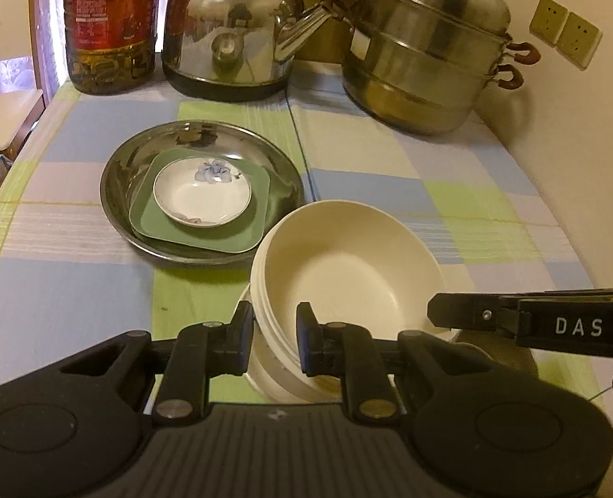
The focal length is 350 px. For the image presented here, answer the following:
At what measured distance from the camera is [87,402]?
5.5cm

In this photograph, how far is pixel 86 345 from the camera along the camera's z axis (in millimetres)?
237

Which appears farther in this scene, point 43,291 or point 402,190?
point 402,190

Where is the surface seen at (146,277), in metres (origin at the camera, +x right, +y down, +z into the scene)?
(-0.145, 0.028, 0.291)

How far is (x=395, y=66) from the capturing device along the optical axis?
1.530 feet

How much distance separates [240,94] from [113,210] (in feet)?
0.961

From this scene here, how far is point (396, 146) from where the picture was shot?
518 mm

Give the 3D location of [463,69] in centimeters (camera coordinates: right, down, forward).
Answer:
(24.8, -26.9, 44.5)

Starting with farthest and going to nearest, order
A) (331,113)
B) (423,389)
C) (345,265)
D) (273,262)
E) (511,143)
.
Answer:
(511,143) > (331,113) > (345,265) > (273,262) > (423,389)

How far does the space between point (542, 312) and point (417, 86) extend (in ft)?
1.531

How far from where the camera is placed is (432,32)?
1.347 ft

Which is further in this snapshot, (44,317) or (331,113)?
(331,113)

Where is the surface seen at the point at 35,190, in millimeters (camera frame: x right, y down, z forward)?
(-310, -63, 306)

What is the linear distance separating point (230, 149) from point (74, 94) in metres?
0.307

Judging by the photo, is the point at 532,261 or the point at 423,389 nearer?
the point at 423,389

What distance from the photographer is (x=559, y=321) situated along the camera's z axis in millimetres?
100

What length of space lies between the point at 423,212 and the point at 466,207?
86mm

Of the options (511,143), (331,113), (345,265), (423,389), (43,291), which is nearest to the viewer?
(423,389)

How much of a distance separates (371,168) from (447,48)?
224 mm

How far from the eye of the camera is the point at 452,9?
0.383 meters

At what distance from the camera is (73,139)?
1.207 feet

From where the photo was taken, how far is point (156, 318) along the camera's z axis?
272 millimetres

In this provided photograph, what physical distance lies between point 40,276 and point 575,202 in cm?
78.3
